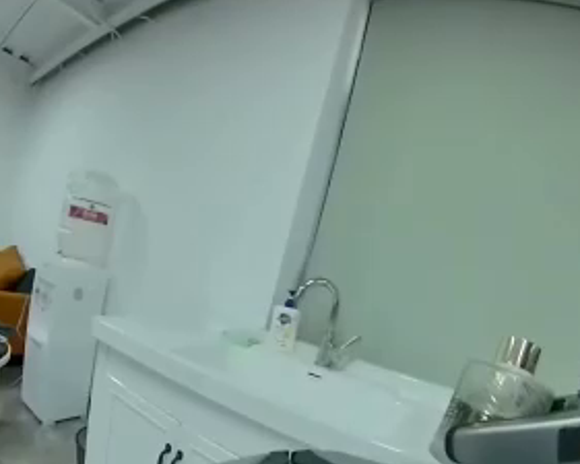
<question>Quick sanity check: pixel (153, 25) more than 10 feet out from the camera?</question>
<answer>No</answer>
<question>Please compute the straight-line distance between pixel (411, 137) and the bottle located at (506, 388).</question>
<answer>About 4.0 feet</answer>
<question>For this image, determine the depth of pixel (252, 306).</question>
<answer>About 3.7 feet</answer>
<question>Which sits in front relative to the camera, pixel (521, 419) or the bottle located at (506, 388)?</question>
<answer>Pixel (521, 419)</answer>
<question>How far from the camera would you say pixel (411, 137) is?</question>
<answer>About 4.0 feet</answer>
